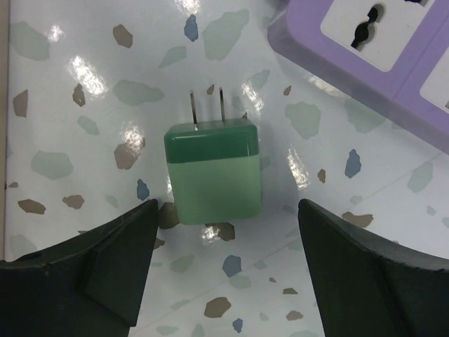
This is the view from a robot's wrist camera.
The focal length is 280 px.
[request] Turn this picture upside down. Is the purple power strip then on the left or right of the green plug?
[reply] left
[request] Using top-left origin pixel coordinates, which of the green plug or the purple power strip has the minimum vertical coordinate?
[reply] the purple power strip
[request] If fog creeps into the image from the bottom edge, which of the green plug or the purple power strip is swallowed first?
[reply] the green plug
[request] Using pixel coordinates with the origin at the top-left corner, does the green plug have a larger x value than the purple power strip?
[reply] no
